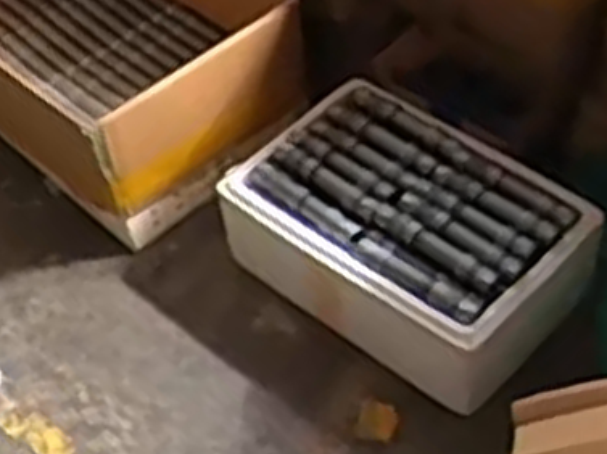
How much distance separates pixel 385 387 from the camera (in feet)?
4.408

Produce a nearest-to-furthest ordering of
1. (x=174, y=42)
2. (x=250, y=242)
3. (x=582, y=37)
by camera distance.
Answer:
(x=582, y=37) < (x=250, y=242) < (x=174, y=42)

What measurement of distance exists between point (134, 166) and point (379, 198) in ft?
1.014

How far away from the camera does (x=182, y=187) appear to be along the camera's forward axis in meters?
1.507

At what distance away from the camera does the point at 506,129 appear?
143.3 cm

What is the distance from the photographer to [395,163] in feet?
4.462

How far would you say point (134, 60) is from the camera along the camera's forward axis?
168.2 cm

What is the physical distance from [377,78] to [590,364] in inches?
18.19

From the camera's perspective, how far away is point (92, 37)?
5.619 ft

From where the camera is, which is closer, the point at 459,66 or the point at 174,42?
the point at 459,66

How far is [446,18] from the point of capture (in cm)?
140.3

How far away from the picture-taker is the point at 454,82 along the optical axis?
1436 millimetres

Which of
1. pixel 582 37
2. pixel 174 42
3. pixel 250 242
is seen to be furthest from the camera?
pixel 174 42

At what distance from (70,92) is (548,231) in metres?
0.708

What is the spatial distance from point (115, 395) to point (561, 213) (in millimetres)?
552

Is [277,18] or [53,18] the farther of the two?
[53,18]

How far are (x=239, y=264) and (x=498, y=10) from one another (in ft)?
1.406

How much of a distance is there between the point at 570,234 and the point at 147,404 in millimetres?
522

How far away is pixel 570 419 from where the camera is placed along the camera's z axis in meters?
1.027

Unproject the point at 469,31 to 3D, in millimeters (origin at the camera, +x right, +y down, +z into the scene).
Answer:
(191, -225, 1391)

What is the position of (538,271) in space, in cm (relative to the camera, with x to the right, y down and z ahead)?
(24.5, 4.6, 124.3)

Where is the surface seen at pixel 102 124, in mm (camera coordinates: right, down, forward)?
(-234, -118, 1405)

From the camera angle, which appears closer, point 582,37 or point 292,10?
point 582,37
